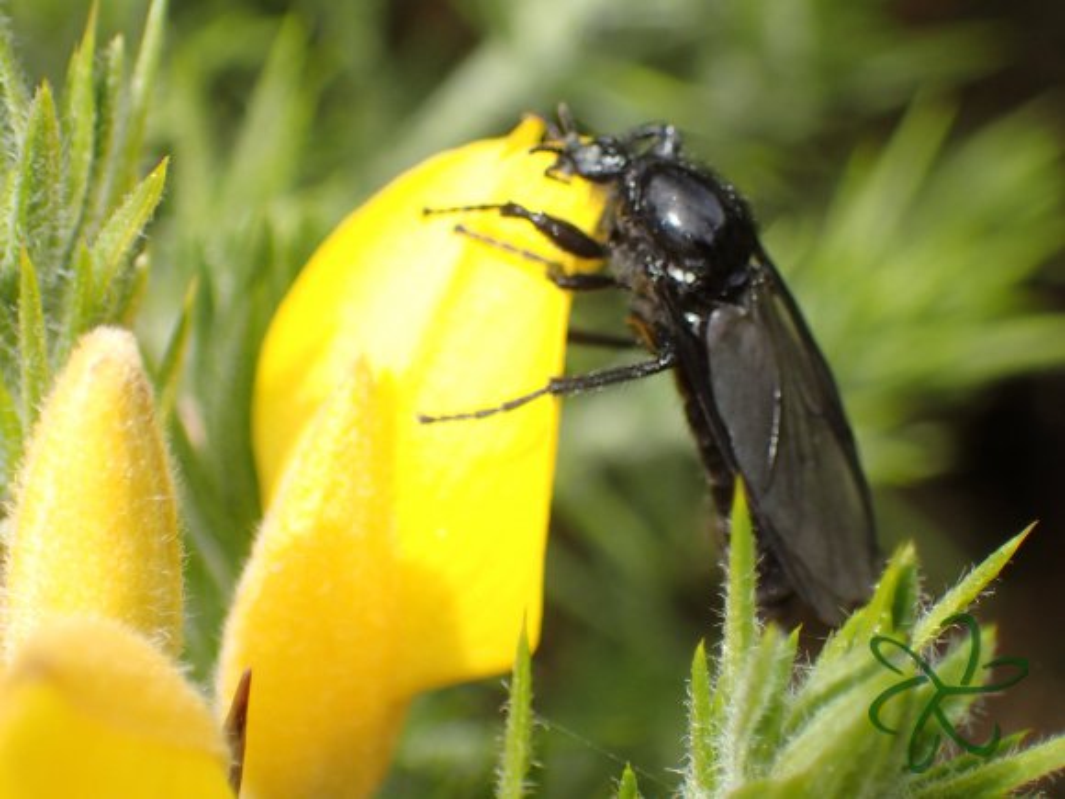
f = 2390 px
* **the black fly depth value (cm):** 4.9
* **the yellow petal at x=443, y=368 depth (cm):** 3.9
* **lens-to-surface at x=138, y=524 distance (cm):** 3.5
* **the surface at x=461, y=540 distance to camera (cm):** 3.8
